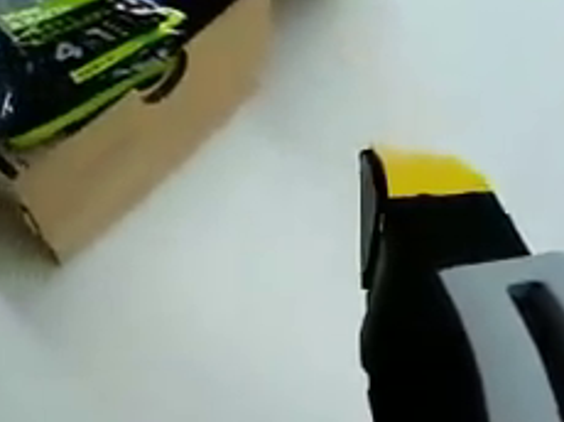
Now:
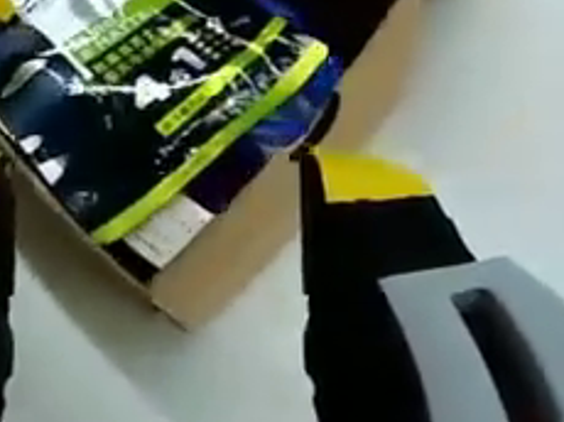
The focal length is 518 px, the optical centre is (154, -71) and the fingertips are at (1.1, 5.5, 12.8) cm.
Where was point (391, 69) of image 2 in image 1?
[243, 59]
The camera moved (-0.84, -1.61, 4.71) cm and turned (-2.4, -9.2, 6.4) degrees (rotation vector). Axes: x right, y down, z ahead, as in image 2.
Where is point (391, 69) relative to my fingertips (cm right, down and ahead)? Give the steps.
Match in image 1: (243, 59)
Lens distortion: too large to triangulate
Estimated depth: about 19.6 cm
Right of the camera: about 10.0 cm
Down from the camera: about 5.9 cm
Offset = (right, down, depth) - fingertips = (10.0, 5.9, 19.6) - (1.1, 5.5, 12.8) = (8.9, 0.4, 6.8) cm
Between the fingers? no
